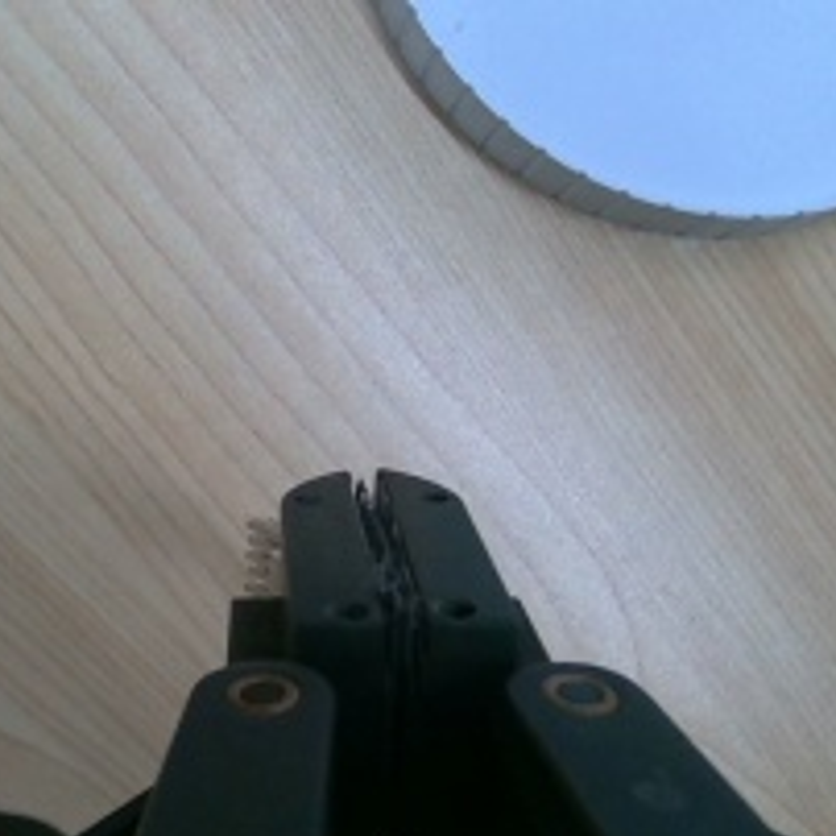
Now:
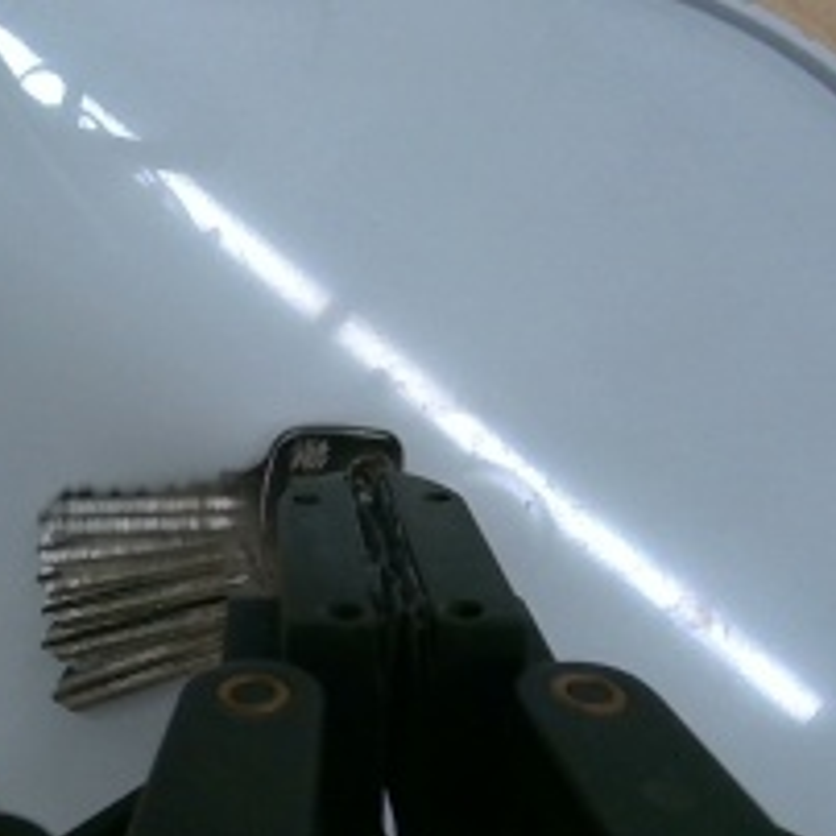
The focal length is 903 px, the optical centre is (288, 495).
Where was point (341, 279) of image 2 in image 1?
out of view
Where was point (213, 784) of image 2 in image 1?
on the gripper
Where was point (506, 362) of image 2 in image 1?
out of view
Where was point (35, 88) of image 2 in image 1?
out of view
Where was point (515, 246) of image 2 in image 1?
out of view
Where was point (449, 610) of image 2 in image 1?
on the gripper
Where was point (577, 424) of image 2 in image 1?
out of view
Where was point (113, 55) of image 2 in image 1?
out of view
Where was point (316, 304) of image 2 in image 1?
out of view
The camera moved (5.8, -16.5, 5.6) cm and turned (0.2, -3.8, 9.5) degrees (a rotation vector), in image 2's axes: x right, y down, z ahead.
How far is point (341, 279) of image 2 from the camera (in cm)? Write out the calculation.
Same point in image 1: out of view, so can't triangulate
Depth by eye ≈ 13.4 cm
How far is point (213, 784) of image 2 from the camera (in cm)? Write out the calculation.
Same point in image 1: it moves with the camera, so can't triangulate
Depth by eye ≈ 6.1 cm
